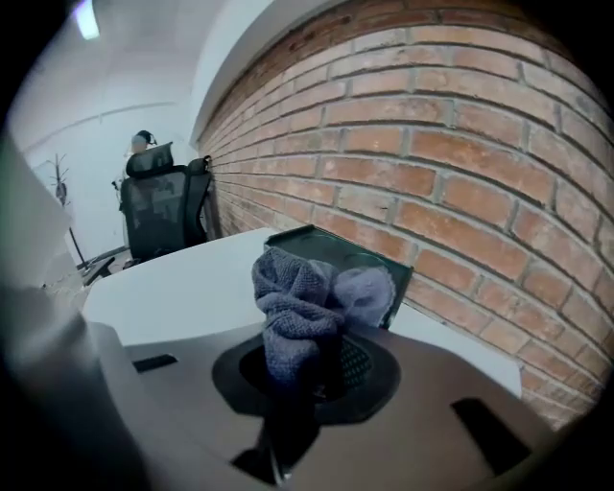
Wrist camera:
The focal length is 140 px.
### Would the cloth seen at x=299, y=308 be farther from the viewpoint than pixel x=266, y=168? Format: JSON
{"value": false}

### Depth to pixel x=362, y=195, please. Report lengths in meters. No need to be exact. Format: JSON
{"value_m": 0.26}

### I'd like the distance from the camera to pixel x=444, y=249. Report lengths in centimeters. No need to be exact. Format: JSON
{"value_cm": 18}

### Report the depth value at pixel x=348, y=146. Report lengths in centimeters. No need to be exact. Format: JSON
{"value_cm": 25}

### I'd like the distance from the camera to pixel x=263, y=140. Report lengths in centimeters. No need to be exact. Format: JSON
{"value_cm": 43}

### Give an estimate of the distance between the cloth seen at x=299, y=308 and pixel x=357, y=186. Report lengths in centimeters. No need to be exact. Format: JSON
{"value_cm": 26}

